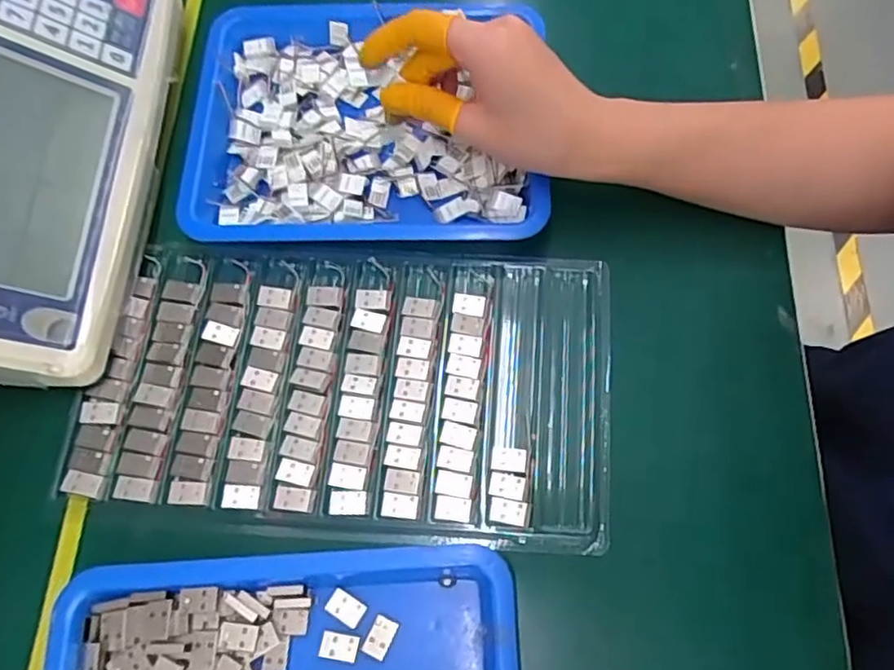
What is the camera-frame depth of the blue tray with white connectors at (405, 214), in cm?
40.1
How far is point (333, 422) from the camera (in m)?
0.350
